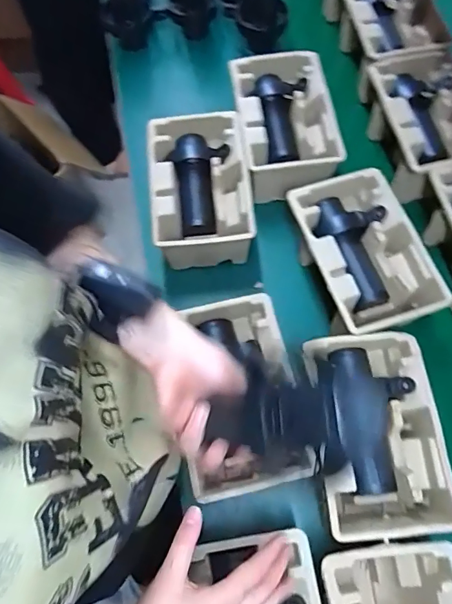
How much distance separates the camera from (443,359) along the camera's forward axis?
661 mm

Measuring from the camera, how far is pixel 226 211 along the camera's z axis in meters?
0.641

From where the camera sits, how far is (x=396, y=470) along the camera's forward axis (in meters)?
0.506

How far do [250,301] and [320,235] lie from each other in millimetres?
137

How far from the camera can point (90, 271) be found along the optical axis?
37.4 cm

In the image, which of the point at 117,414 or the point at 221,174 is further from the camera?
the point at 221,174

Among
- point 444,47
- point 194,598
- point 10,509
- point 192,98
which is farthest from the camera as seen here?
point 192,98

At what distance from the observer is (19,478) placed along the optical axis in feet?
0.737

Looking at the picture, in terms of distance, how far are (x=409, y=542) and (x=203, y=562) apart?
220 millimetres

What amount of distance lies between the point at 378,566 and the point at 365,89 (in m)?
0.726

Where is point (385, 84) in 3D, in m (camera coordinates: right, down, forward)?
(0.258, -0.352, 0.695)

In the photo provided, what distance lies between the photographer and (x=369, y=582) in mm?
537

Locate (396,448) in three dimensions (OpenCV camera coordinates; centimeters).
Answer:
(20.3, 17.3, 50.9)

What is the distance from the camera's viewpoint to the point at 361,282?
1.935ft

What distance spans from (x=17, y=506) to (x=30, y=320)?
9.9cm

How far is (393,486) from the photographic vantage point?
1.635 ft

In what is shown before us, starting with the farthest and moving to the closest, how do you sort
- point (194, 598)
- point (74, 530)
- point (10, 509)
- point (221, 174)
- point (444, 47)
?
point (444, 47)
point (221, 174)
point (194, 598)
point (74, 530)
point (10, 509)

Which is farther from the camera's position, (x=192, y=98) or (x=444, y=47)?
(x=192, y=98)

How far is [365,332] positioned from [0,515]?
0.449m

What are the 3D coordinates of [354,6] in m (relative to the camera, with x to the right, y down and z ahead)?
(0.229, -0.527, 0.766)

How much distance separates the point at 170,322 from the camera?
0.409 m

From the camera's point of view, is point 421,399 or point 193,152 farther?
point 193,152

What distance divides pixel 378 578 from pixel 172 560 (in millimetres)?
307
